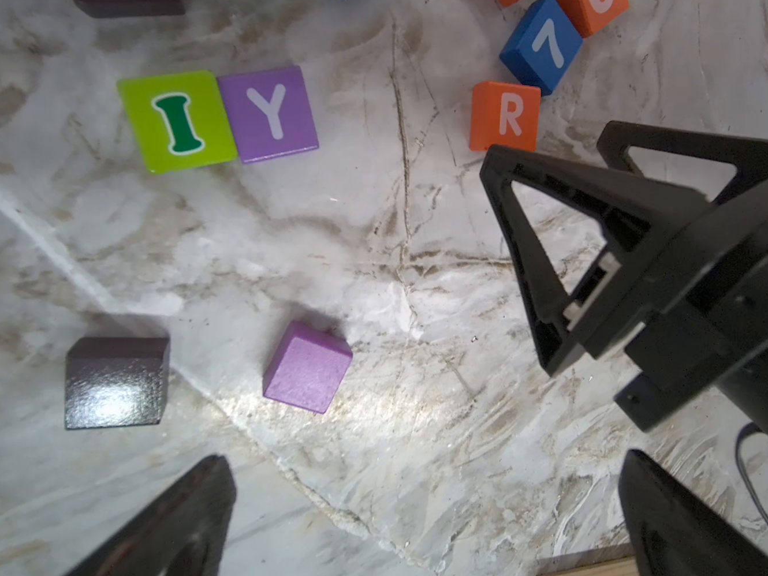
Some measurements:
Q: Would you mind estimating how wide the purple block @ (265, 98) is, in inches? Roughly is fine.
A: About 1 in.
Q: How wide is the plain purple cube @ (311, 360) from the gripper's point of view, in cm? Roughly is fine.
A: About 3 cm.
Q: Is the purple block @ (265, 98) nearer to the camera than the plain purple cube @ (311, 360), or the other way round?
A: The purple block.
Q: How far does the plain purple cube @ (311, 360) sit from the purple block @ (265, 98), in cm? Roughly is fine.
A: About 10 cm.
